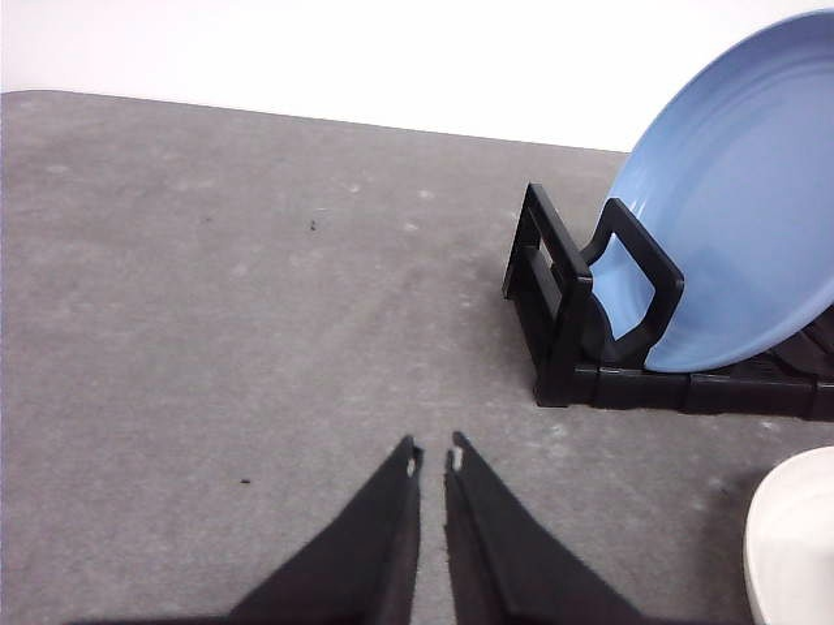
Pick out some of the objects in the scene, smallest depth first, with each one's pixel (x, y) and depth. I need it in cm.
- white bowl: [789, 551], 24.5 cm
- blue plate: [734, 179], 34.5 cm
- black dish rack: [547, 279], 34.7 cm

